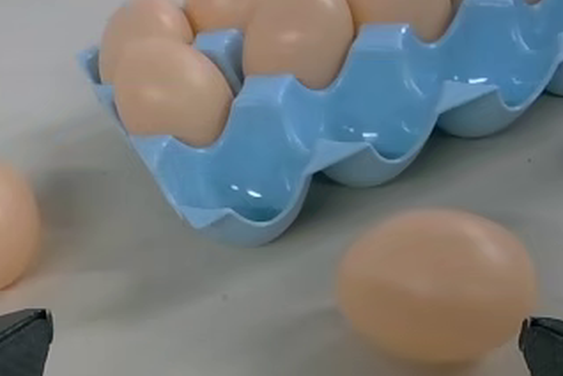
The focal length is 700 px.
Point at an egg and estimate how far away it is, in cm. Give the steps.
Position in the image: (438, 286)
Opposite edges: (337, 286), (535, 286)
Span in the image = 535 - 337 = 198 px
Real span ~ 4.8 cm
Depth = focal length * real span / span in the image = 700 * 4.8 / 198 = 17.0 cm
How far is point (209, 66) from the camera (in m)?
0.235
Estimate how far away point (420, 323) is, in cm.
16.3
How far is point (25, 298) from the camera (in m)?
0.240
